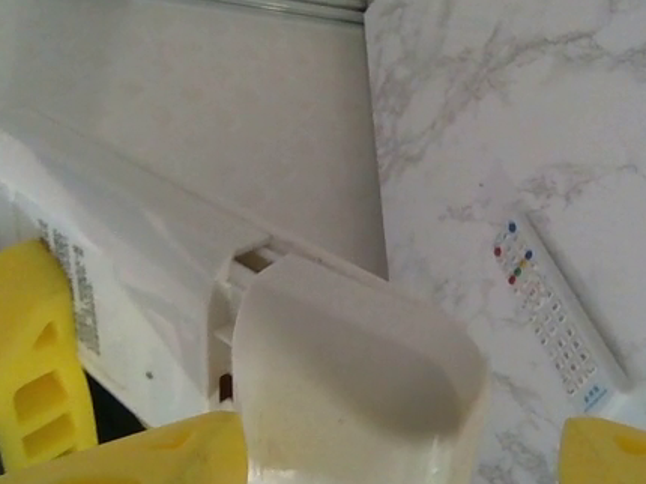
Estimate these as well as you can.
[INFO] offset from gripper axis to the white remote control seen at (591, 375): right by 134 millimetres, then down by 207 millimetres
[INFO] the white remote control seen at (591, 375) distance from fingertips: 364 millimetres
